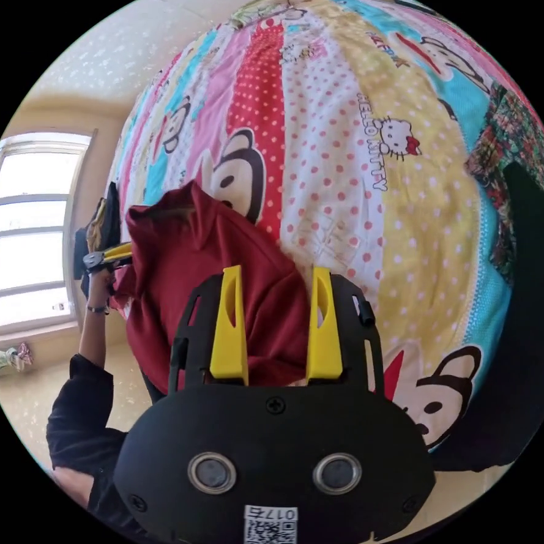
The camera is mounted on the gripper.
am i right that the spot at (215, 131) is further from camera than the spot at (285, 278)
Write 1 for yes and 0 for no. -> 1
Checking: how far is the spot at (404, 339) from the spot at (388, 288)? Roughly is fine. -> approximately 6 cm
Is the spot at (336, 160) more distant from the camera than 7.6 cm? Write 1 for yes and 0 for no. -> 1
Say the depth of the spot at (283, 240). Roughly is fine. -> approximately 19 cm
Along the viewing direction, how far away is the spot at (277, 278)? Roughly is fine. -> approximately 18 cm
